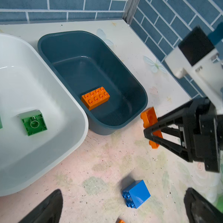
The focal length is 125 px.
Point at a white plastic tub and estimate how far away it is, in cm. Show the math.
Position in the image: (7, 164)
Opposite edges: (18, 38), (18, 191)
Span in pixels = 191 − 38 = 153 px
Physical span ≈ 24.7 cm
Distance = focal length × physical span / span in pixels = 125 × 24.7 / 153 = 20.2 cm
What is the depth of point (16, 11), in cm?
33.6
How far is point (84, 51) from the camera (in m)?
0.339
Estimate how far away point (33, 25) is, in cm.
34.4
